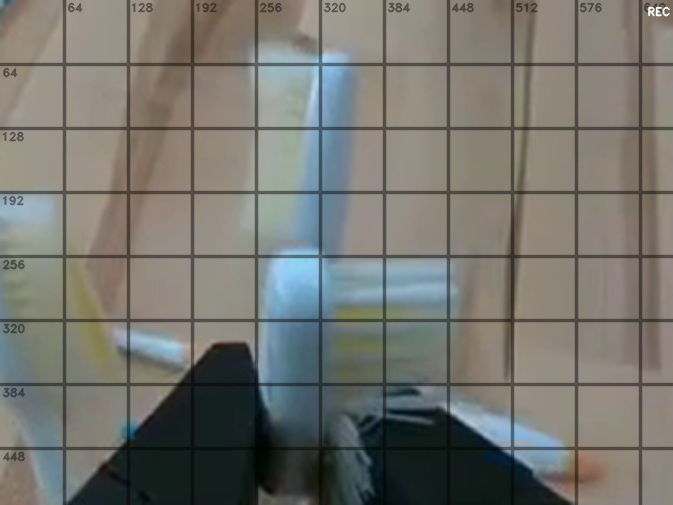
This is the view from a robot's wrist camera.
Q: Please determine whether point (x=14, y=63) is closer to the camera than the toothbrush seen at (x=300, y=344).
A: No
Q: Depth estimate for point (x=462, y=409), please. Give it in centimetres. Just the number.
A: 29.6
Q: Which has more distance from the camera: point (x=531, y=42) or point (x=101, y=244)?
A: point (x=531, y=42)
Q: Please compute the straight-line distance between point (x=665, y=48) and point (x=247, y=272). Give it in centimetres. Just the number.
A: 19.0
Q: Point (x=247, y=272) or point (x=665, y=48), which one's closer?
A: point (x=247, y=272)
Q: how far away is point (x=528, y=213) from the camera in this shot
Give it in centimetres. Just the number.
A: 34.1
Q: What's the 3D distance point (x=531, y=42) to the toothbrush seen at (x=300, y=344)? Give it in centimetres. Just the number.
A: 31.8
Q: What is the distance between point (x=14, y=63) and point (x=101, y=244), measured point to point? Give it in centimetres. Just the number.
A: 8.7
